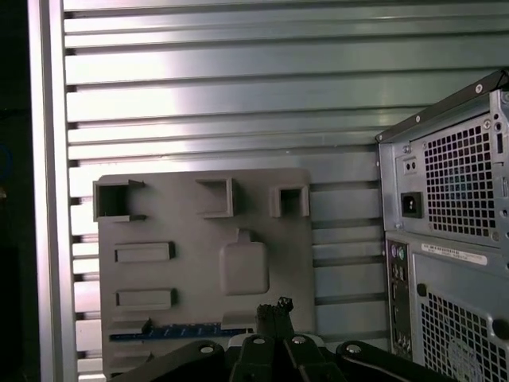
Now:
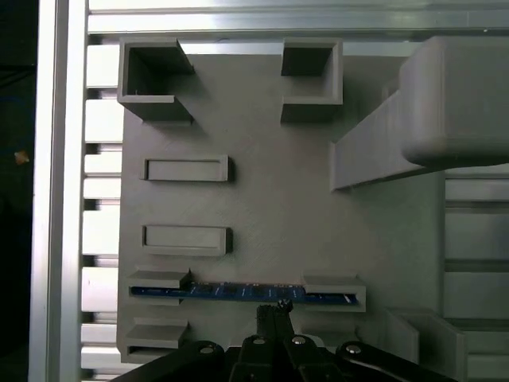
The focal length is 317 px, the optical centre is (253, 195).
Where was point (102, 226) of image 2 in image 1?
[88, 292]
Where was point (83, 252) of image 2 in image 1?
[76, 311]
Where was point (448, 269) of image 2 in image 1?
[318, 303]
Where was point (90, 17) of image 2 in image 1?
[69, 147]
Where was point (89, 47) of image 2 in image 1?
[70, 169]
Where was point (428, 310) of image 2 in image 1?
[305, 332]
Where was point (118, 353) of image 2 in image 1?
[104, 377]
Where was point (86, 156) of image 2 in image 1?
[73, 244]
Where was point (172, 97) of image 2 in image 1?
[128, 217]
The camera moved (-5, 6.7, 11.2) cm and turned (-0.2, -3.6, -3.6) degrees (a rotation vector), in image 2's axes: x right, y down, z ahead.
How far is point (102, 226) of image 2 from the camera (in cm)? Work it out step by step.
Match in image 1: (88, 292)
Lens distortion: small
Without the rotation = (88, 292) rotated by (0.2, 3.6, 3.6) degrees = (107, 278)
Disparity in y = 278 - 226 = 52 px
Pixels from centre = 278 - 195 = 83 px
Depth = (focal length * move down - pixels from centre * move ahead) / disparity = (317 * 6.7 - 83 * 11.2) / 52 = (2123.9 - 929.6) / 52 = 1194.3 / 52 = 23.0 cm
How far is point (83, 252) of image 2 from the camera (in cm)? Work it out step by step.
Match in image 1: (76, 311)
Lens distortion: small
Without the rotation = (76, 311) rotated by (0.2, 3.6, 3.6) degrees = (95, 296)
Disparity in y = 296 - 252 = 44 px
Pixels from centre = 296 - 195 = 101 px
Depth = (focal length * move down - pixels from centre * move ahead) / disparity = (317 * 6.7 - 101 * 11.2) / 44 = (2123.9 - 1131.2) / 44 = 992.7 / 44 = 22.6 cm
